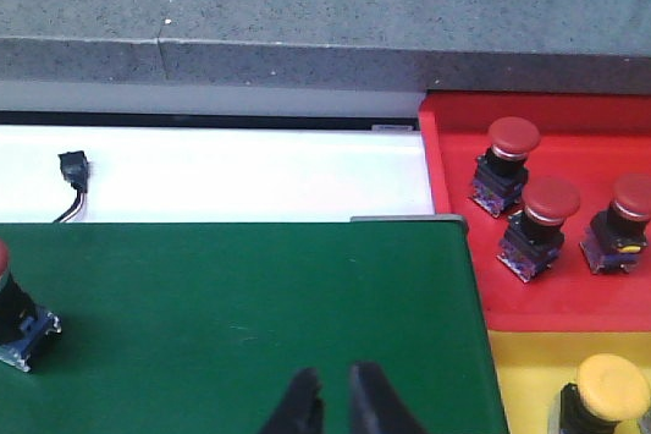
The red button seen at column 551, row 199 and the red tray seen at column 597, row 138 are 19.2 cm apart.
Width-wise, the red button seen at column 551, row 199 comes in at 3.5 cm.
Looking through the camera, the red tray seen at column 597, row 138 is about 55.3 cm away.
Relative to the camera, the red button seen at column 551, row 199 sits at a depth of 40.2 cm.
